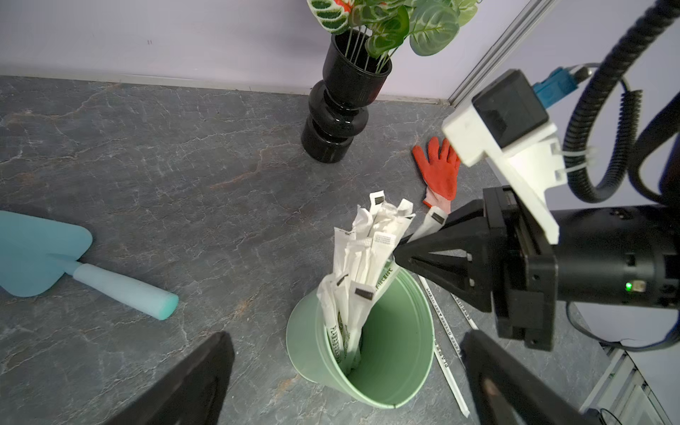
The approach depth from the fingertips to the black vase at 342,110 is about 32 centimeters.
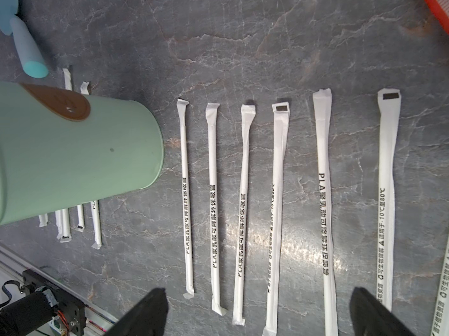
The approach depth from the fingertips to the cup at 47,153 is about 9 centimeters.
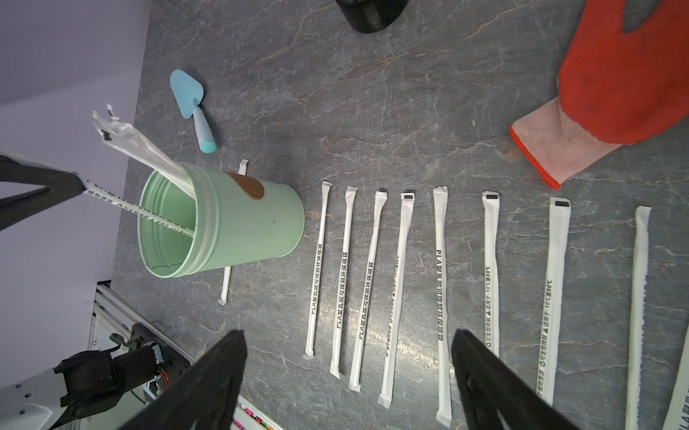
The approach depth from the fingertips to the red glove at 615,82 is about 16 centimeters.
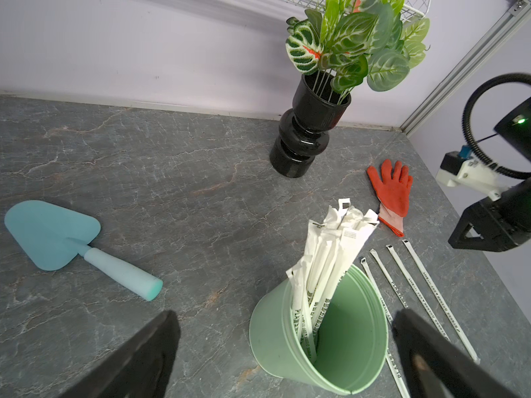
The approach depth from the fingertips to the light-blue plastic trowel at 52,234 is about 17 centimeters.
